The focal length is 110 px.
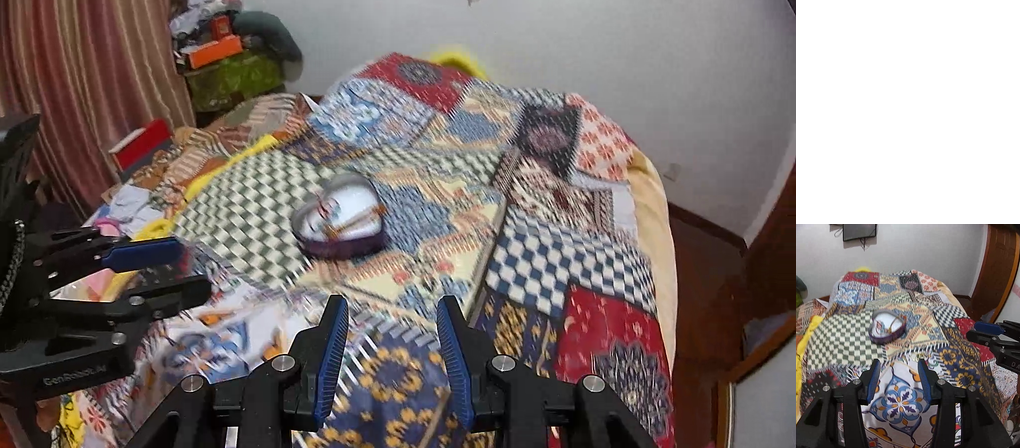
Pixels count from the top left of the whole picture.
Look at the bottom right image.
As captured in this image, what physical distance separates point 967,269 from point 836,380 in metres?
2.255

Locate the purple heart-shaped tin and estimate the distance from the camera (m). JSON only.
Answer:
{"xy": [887, 329], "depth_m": 0.272}

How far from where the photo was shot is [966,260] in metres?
1.311

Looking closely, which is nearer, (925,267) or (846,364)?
(846,364)

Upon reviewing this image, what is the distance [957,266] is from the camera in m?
1.385

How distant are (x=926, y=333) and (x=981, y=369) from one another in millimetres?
188

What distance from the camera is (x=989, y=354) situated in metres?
0.270

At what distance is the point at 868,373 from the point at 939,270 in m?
1.790

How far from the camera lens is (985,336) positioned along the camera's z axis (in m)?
0.125

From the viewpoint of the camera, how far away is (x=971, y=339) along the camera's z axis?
146 millimetres

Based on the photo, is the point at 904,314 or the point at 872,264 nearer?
the point at 904,314

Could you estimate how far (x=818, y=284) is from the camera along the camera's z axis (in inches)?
37.51

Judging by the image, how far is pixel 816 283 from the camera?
931 mm

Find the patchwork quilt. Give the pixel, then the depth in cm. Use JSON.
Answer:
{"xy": [951, 354], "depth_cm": 23.1}

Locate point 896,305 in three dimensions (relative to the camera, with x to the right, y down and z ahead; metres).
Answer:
(-0.043, -0.117, 0.390)

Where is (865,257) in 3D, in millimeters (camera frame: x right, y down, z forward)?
(-511, -992, 988)

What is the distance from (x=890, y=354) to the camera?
0.816 feet

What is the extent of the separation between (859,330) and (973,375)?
1.002ft

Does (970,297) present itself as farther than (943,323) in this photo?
Yes
